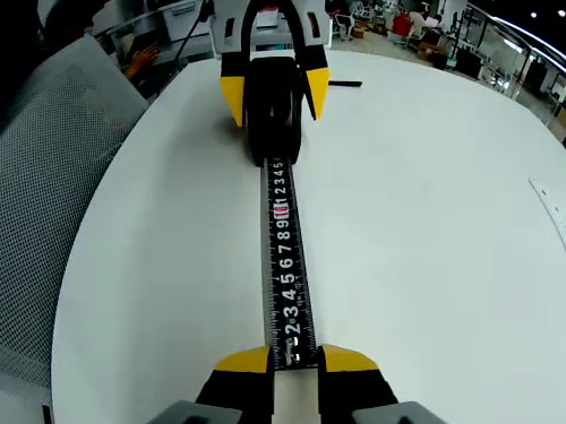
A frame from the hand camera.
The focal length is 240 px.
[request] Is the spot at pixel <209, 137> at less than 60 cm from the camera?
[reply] Yes.
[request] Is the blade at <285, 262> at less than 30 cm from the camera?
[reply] Yes.
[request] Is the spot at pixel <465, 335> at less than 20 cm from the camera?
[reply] Yes.
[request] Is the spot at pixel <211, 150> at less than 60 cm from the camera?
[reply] Yes.
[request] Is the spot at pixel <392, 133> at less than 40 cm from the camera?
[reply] Yes.
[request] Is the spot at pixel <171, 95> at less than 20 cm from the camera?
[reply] No.
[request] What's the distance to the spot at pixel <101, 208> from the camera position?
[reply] 19.1 cm.
